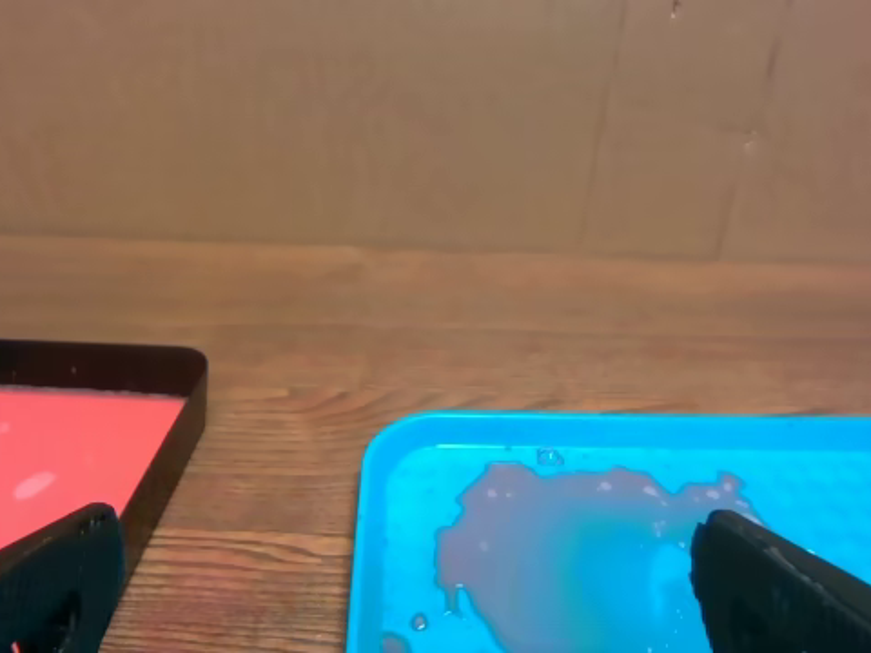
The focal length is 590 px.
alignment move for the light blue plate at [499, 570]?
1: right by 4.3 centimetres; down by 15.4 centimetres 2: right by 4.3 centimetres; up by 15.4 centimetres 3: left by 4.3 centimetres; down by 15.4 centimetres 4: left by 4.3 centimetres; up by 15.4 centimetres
1

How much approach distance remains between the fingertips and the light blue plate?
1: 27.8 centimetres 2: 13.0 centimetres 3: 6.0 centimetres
2

